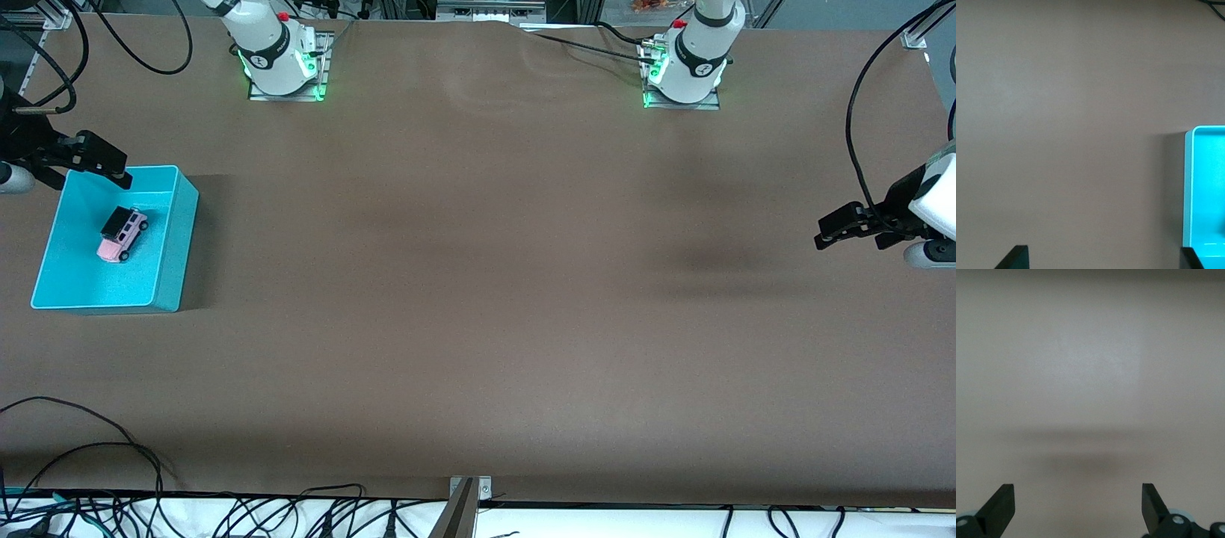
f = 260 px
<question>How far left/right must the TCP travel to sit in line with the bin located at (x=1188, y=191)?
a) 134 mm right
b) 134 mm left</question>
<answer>a</answer>
